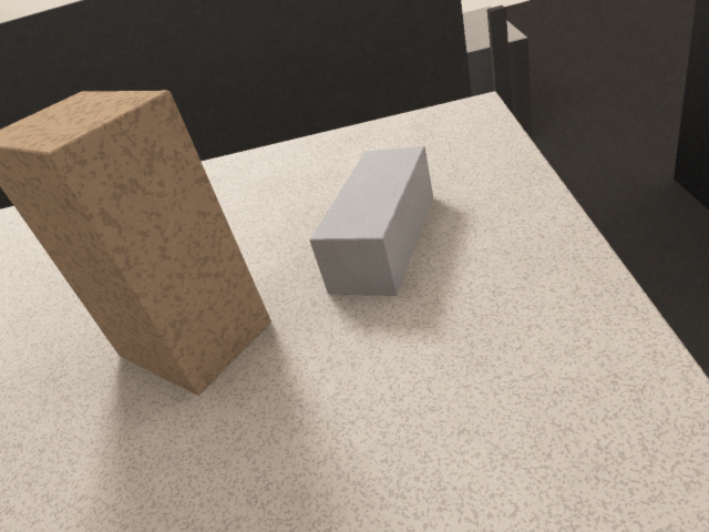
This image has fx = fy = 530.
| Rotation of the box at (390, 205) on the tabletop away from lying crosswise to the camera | 72 degrees |
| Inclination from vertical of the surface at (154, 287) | 0 degrees |
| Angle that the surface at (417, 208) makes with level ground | 90 degrees |
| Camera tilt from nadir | 55 degrees |
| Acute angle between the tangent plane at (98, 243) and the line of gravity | 1 degree |
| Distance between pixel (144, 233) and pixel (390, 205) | 16.5 centimetres |
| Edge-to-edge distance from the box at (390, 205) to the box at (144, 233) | 4.5 centimetres |
